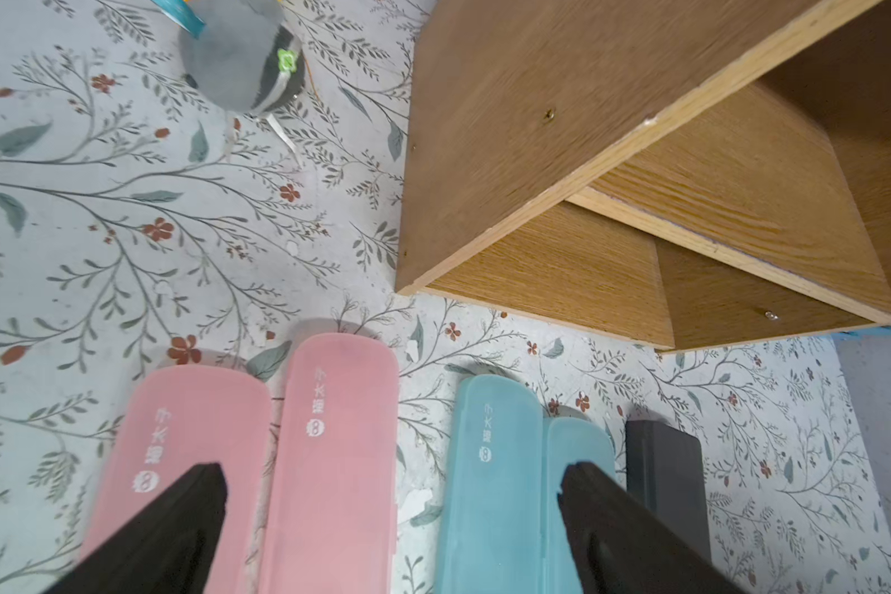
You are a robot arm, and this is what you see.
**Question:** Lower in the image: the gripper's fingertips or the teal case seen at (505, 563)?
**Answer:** the teal case seen at (505, 563)

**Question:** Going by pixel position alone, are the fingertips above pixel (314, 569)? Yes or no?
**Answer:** yes

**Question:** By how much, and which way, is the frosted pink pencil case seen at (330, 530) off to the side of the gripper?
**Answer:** left by 4.2 centimeters

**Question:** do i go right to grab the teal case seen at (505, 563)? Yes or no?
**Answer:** yes

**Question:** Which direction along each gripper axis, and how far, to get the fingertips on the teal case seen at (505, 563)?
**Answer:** right by 7.2 centimeters, then down by 20.5 centimeters, then forward by 8.6 centimeters

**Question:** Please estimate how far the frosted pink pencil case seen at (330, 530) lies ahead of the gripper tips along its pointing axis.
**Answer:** roughly 6.6 centimeters

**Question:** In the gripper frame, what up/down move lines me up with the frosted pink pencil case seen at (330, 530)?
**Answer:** down by 13.3 centimeters

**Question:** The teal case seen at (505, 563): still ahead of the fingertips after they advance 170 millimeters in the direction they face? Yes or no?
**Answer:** no

